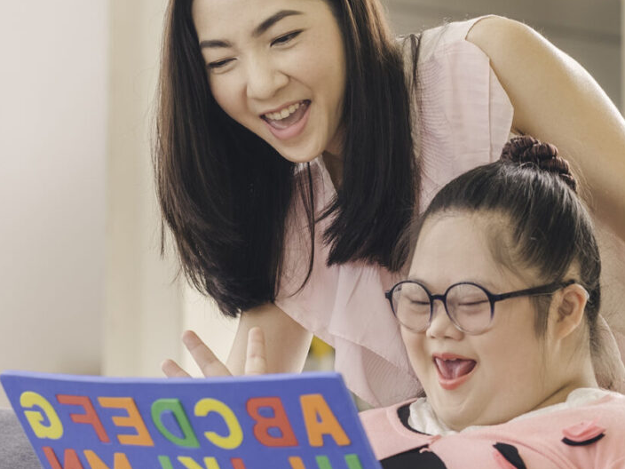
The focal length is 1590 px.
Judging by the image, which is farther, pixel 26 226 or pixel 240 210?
pixel 26 226

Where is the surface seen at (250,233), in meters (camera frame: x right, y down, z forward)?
(-0.07, 0.00, 1.94)

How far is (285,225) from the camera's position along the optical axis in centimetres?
196

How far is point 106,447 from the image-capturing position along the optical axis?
4.50ft

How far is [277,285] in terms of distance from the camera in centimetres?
196

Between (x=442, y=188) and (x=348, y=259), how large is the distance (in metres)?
0.27

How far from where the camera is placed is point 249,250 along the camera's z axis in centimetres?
193

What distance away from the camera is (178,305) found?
11.0ft

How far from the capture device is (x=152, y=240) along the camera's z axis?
3.38 m

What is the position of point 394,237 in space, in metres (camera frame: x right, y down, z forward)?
(0.09, 0.00, 1.82)

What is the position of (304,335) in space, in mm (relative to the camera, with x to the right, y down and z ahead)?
(-10, 129, 2040)

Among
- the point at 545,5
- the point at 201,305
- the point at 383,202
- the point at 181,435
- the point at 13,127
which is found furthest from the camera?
the point at 545,5

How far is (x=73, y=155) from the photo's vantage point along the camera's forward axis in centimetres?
510

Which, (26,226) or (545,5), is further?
(545,5)

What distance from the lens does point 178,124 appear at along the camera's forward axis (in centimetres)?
189

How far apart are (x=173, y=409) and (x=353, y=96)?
2.09 feet

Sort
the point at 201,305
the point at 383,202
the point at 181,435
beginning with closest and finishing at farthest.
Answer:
the point at 181,435 < the point at 383,202 < the point at 201,305

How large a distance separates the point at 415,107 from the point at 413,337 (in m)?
0.42

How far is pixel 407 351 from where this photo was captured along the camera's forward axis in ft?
5.71

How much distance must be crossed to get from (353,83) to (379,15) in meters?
0.10

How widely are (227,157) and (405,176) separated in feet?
0.76

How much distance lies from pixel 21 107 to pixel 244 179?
10.3ft

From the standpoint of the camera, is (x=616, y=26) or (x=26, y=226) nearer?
(x=26, y=226)
